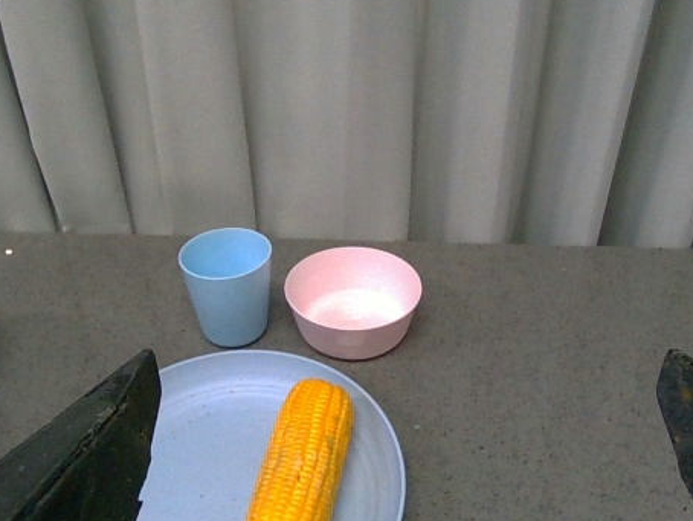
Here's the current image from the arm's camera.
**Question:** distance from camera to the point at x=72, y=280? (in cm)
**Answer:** 62.6 centimeters.

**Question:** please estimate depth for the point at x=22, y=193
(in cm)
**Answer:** 67.9 centimeters.

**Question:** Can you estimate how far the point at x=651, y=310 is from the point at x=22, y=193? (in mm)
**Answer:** 677 millimeters.

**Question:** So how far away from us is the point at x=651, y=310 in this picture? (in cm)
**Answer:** 58.5 centimeters.

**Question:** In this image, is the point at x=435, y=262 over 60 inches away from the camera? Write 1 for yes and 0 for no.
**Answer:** 0

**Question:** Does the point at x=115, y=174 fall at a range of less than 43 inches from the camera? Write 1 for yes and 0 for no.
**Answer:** 1

